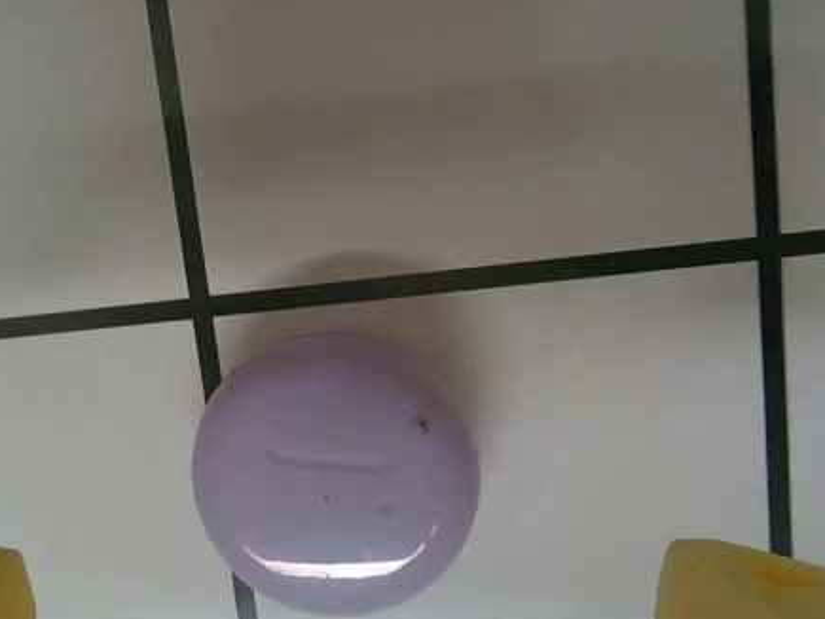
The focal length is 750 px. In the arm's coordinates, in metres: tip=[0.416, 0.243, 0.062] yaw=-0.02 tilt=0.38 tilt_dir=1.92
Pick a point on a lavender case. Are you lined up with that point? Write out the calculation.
Lavender case: at (336, 475)
Spot straight below the gripper: (366, 497)
Error right in the picture ≈ -0.005 m
Error up in the picture ≈ 0.004 m
Picture right, in the arm's axes = (cos(yaw), sin(yaw)) = (cos(-0.02), sin(-0.02)) = (1.000, -0.020)
Picture up, in the arm's axes = (-sin(yaw), cos(yaw)) = (0.020, 1.000)
Move = error right × picture right + error up × picture up = -0.005 × (1.000, -0.020) + 0.004 × (0.020, 1.000) = (-0.005, 0.004) m
New position = tip + move = (0.416, 0.243) + (-0.005, 0.004) = (0.411, 0.247) m
Length of the move = √((-0.005)² + 0.004²) = 0.006 m
Lined up (within 0.02 m)? 0.006 < 0.02, so yes
